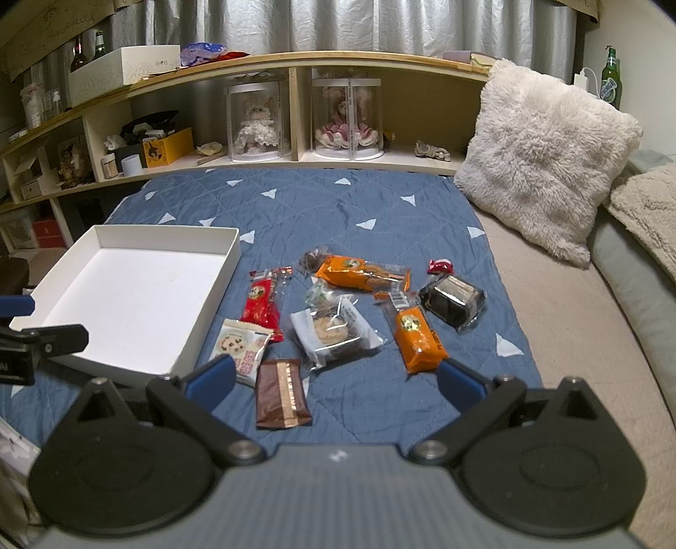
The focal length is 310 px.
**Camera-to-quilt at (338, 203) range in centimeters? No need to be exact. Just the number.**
60

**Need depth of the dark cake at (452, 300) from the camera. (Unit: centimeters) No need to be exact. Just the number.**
38

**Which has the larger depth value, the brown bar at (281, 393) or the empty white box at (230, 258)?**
empty white box

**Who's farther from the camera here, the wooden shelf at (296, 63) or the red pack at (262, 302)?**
wooden shelf

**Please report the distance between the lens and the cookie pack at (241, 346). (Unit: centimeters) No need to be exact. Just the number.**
33

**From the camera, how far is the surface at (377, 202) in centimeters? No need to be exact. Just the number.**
60

